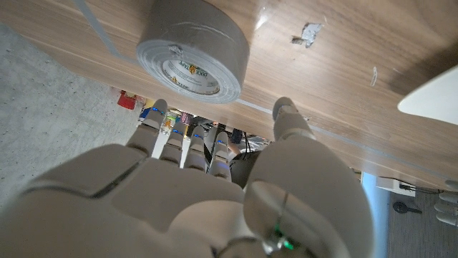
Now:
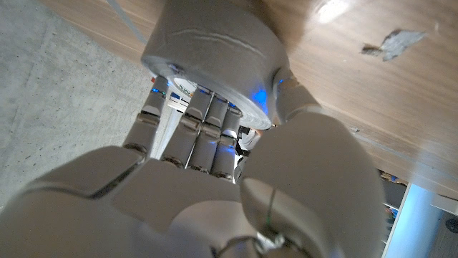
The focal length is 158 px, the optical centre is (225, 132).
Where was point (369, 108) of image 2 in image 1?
[309, 93]
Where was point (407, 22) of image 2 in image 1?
[310, 17]
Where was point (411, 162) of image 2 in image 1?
[351, 144]
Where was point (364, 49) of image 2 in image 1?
[293, 40]
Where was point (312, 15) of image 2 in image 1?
[256, 16]
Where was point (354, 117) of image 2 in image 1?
[302, 106]
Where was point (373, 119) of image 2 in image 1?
[314, 104]
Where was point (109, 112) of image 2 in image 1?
[68, 137]
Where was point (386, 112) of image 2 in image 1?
[320, 94]
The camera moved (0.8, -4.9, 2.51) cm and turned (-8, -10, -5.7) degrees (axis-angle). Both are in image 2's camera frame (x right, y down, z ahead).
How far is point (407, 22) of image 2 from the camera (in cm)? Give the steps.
Same point in image 1: (310, 17)
Lens distortion: small, but non-square pixels can throw off triangulation
Depth ≈ 9.0 cm
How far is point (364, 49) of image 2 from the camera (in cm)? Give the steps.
Same point in image 1: (293, 40)
Lens distortion: small, but non-square pixels can throw off triangulation
Depth ≈ 11.9 cm
